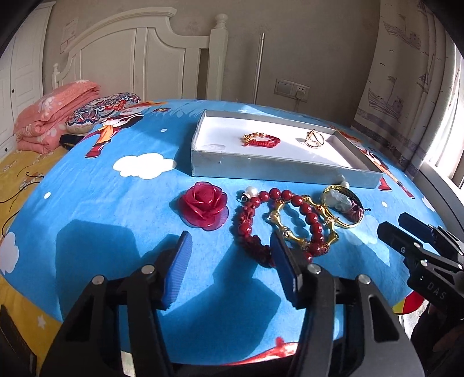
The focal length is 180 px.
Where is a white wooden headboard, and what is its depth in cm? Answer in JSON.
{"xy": [119, 62], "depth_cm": 68.7}
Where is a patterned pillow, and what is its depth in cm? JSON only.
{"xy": [95, 111], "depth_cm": 48.4}
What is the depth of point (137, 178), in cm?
18.4
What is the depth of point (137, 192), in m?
0.167
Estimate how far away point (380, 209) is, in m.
0.191
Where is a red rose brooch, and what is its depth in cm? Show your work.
Pixel: (202, 206)
Edge pixels: (190, 188), (221, 226)
Size in the image = sqrt((221 - 190)^2 + (226 - 188)^2) = 49 px
Real size: about 4.1 cm
Distance = focal length * real size / size in the image = 180 * 4.1 / 49 = 15.1 cm
